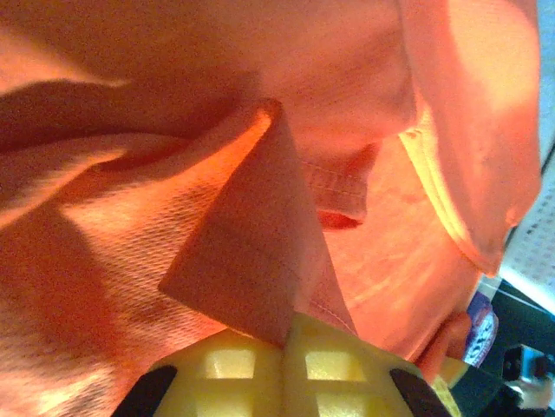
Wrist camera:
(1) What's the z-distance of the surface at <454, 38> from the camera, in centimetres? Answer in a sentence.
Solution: The estimated depth of the surface at <454, 38> from the camera is 16.2 cm.
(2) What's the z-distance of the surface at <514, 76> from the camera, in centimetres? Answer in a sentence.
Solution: The estimated depth of the surface at <514, 76> from the camera is 21.0 cm.
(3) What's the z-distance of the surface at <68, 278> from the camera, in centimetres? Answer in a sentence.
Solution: The estimated depth of the surface at <68, 278> from the camera is 7.9 cm.
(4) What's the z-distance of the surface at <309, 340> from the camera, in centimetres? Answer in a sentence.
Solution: The estimated depth of the surface at <309, 340> from the camera is 7.4 cm.
